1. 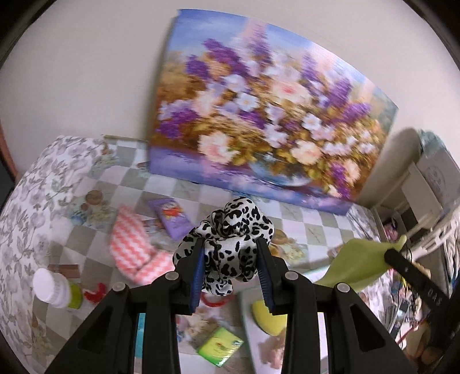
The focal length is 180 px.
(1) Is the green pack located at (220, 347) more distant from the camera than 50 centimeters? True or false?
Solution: False
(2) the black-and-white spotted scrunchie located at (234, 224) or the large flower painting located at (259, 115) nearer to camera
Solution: black-and-white spotted scrunchie
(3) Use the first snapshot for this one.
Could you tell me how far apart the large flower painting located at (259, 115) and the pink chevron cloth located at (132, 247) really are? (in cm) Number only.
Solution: 34
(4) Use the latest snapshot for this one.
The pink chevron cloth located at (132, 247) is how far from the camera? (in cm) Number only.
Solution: 25
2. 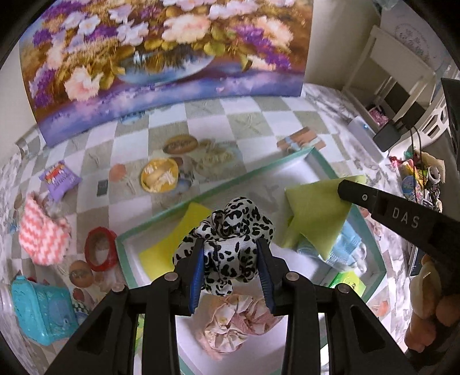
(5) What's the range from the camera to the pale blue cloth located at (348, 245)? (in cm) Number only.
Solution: 18
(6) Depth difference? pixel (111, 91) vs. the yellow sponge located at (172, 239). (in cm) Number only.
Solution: 5
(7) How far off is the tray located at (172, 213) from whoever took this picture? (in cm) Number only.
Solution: 19
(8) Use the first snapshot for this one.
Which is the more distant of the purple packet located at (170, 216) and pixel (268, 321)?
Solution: purple packet located at (170, 216)
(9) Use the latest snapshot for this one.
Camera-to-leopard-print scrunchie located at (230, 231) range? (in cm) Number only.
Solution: 12
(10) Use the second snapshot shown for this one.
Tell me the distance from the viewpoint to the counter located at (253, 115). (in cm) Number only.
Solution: 28
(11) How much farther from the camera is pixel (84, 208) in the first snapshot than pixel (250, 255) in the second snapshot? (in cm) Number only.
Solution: 19
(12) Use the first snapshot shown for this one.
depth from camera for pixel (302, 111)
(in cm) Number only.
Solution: 32
